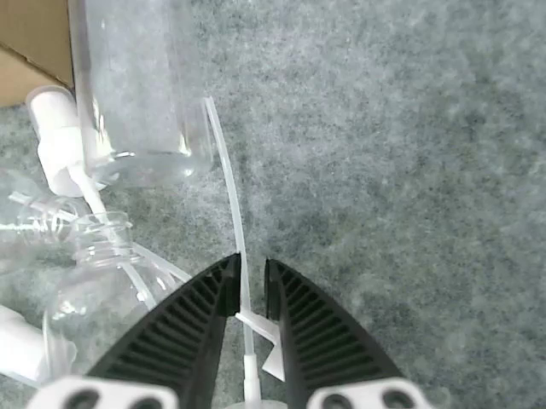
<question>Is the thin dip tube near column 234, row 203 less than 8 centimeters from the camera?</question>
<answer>no</answer>
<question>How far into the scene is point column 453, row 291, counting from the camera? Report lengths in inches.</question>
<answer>5.0 inches</answer>
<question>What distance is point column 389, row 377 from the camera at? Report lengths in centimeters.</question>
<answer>8.1 centimeters</answer>
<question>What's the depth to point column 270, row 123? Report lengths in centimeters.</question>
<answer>14.7 centimeters</answer>
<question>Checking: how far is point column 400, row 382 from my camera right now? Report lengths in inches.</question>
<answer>3.0 inches</answer>
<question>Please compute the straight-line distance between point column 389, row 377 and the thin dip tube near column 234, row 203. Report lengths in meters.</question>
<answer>0.084 meters</answer>
